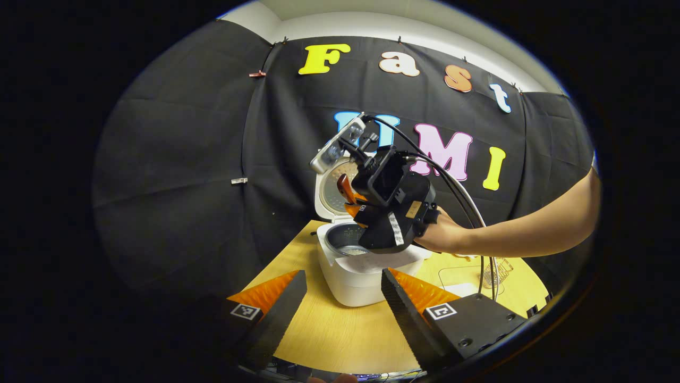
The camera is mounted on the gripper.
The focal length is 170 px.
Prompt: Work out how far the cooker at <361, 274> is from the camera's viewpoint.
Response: Looks like 29.8cm.

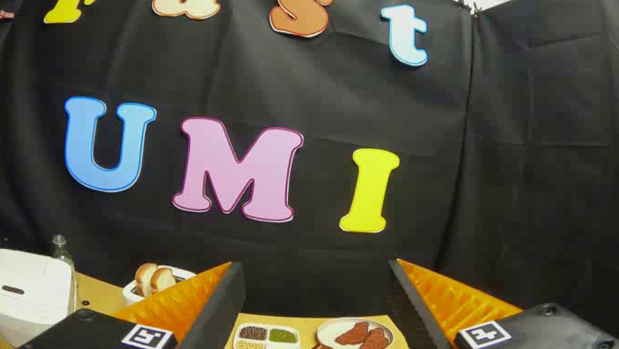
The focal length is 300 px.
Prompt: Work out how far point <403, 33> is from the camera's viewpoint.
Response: Looks like 97.3cm.

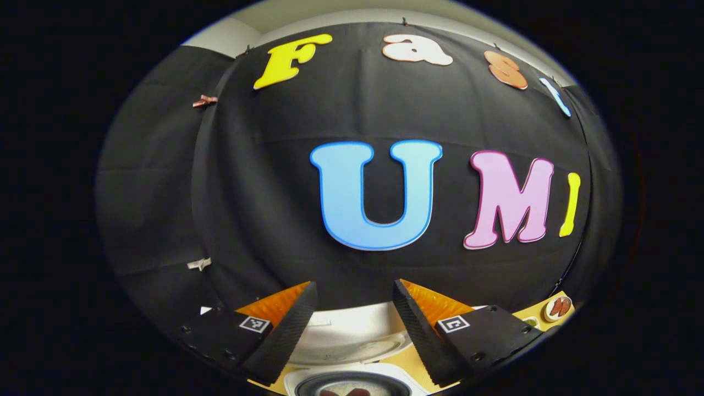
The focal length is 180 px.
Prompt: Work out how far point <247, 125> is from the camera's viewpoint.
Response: Looks like 42.8cm.

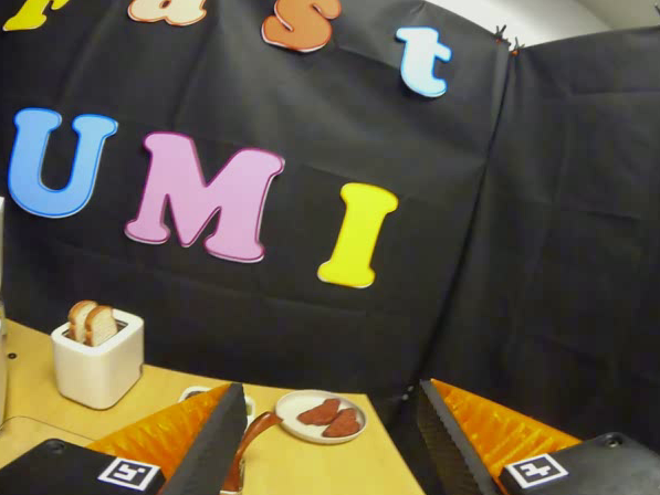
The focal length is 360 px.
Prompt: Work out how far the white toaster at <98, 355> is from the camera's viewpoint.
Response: Looks like 49.1cm.

